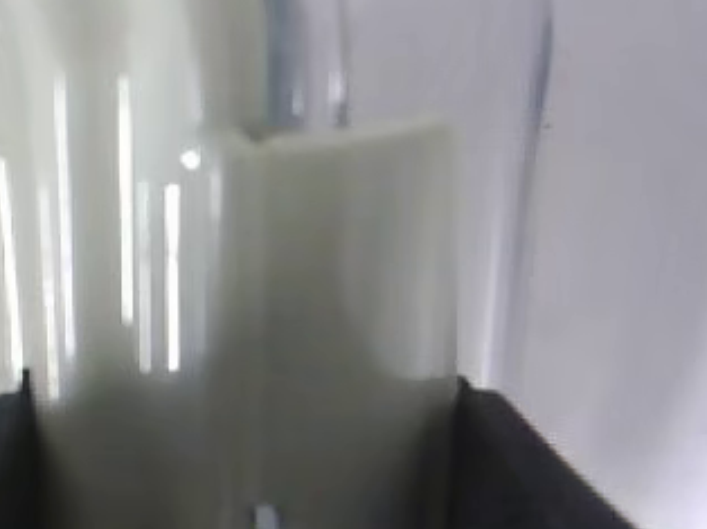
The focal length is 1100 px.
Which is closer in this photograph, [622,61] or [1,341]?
[1,341]

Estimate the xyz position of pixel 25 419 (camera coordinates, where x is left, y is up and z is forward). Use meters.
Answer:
(0.032, -0.015, 0.105)

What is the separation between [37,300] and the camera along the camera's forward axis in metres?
0.107

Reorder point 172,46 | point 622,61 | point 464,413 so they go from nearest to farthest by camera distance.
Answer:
1. point 172,46
2. point 464,413
3. point 622,61

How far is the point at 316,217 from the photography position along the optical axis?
9.0 centimetres

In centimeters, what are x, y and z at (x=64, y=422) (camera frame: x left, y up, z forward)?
(2.8, -1.5, 10.4)

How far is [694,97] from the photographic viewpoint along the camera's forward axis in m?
0.156

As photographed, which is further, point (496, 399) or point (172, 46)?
point (496, 399)

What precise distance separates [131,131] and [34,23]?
1.4cm

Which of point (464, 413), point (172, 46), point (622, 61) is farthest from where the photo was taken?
point (622, 61)

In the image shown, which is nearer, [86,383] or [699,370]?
[86,383]

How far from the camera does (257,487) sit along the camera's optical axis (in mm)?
95

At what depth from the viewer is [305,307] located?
9.2 cm

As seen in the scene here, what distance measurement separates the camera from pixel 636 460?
174mm

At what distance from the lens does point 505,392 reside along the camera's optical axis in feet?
0.604

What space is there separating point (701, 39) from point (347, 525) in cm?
8.9

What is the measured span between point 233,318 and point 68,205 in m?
0.019

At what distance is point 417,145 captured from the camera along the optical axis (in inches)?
3.71

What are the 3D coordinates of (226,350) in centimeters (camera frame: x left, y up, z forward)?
(1.1, -0.7, 9.1)

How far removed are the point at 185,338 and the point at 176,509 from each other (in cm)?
1.7

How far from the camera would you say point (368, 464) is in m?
0.100

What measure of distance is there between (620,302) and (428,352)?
76 mm
